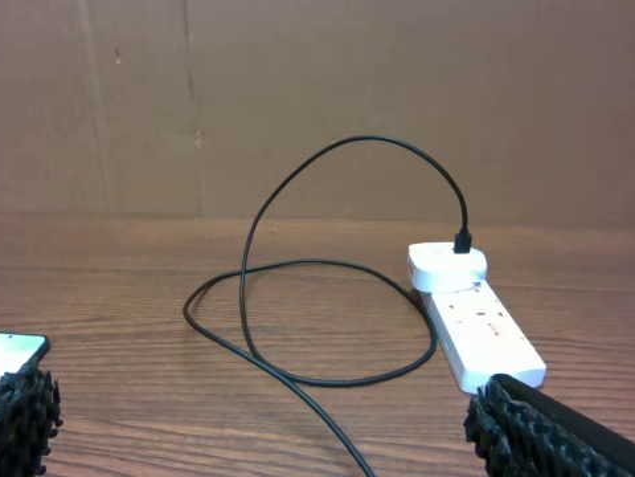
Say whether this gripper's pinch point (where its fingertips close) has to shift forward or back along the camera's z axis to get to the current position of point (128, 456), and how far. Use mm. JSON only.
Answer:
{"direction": "forward", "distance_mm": 179}

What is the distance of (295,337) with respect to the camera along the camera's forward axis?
0.390 meters

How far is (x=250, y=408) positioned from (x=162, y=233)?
338 mm

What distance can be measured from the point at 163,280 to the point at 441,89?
41.2cm

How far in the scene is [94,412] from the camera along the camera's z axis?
304mm

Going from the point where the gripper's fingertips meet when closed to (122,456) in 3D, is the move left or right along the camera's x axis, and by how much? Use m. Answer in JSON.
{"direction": "left", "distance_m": 0.120}

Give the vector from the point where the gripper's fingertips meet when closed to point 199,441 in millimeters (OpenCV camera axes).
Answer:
(-72, 105, 192)

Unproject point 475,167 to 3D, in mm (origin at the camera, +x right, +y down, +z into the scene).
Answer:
(210, -95, 599)

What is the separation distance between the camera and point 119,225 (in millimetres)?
598

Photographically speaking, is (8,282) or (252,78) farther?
(252,78)

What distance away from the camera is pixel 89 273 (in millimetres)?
479

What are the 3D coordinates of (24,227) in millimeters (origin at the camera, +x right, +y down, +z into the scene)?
(-435, -17, 594)

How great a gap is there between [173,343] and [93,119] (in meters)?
0.374

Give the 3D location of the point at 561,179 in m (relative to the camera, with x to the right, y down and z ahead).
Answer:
(0.324, -0.079, 0.605)

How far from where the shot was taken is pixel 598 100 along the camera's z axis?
56.0cm

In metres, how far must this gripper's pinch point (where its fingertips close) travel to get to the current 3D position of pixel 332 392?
0.253

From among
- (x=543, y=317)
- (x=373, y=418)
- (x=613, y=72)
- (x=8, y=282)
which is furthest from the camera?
(x=613, y=72)

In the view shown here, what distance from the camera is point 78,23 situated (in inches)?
20.44

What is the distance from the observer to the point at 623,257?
1.782ft

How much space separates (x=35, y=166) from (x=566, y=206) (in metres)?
0.765

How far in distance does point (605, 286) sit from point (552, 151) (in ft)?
0.645

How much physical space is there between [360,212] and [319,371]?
12.48 inches

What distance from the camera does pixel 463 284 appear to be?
409 millimetres

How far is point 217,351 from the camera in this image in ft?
1.212

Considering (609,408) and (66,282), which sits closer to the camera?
(609,408)

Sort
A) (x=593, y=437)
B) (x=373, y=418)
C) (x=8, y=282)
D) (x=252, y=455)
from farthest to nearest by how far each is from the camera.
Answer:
(x=8, y=282) → (x=373, y=418) → (x=252, y=455) → (x=593, y=437)
